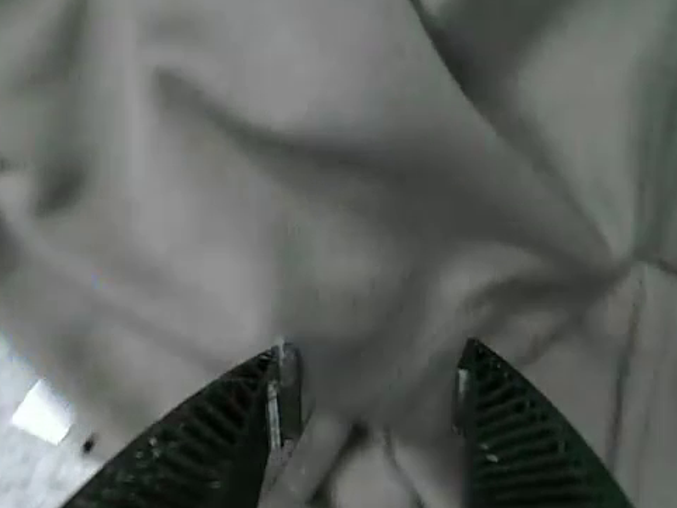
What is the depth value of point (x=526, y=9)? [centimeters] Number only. 13.4
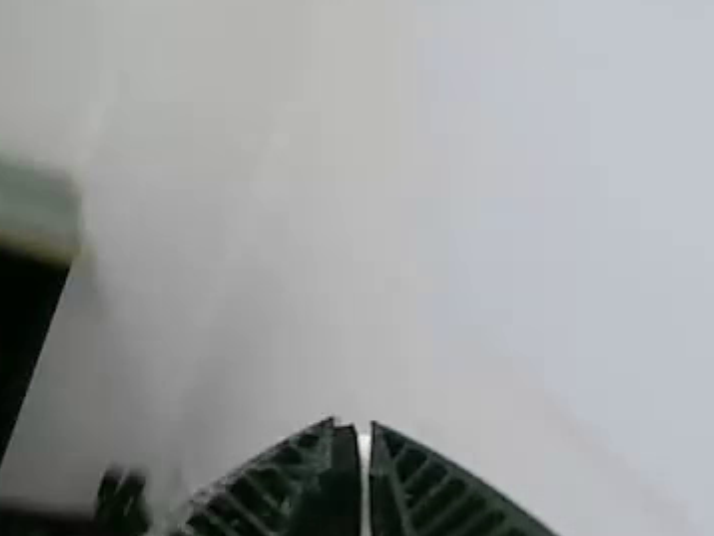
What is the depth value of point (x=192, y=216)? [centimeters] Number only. 145.5
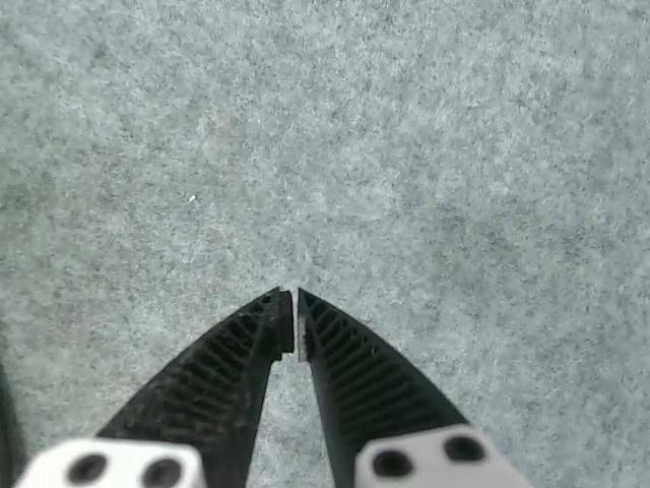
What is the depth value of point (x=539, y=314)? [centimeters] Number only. 21.0
